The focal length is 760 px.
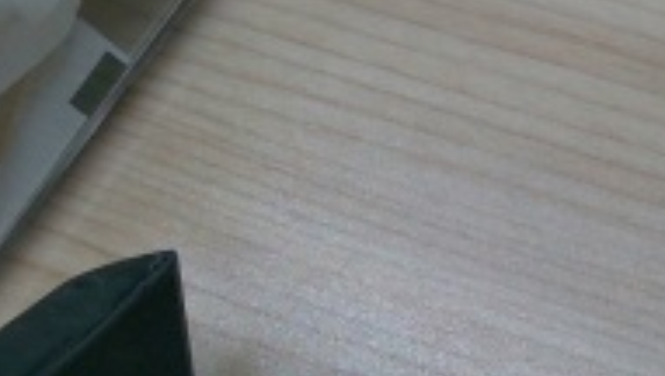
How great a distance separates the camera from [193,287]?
0.364ft

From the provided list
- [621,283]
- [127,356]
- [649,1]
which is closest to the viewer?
[127,356]

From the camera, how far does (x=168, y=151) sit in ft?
0.403

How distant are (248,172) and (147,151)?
17mm

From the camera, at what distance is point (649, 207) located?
0.101 meters

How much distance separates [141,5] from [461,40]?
52 mm

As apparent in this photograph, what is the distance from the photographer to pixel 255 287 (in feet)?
0.355

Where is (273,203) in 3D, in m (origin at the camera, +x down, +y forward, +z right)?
(0.002, 0.114, -0.008)

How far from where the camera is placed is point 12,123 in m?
0.118

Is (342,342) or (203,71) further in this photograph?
(203,71)

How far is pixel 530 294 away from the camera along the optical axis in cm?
9.9

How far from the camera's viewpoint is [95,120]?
0.408 ft

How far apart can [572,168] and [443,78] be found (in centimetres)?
2.6

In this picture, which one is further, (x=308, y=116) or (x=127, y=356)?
(x=308, y=116)

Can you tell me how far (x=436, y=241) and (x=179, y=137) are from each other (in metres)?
0.044

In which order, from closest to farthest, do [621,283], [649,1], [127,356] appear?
[127,356], [621,283], [649,1]

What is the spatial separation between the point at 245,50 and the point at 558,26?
2.01 inches

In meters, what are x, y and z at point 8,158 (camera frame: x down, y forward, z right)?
(-0.004, 0.118, -0.045)

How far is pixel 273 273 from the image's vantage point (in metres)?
0.109

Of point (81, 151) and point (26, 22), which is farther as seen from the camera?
point (81, 151)

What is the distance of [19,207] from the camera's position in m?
0.118

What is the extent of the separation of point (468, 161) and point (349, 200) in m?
0.018

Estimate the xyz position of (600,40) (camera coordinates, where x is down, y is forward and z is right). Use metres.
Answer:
(-0.024, 0.117, 0.043)
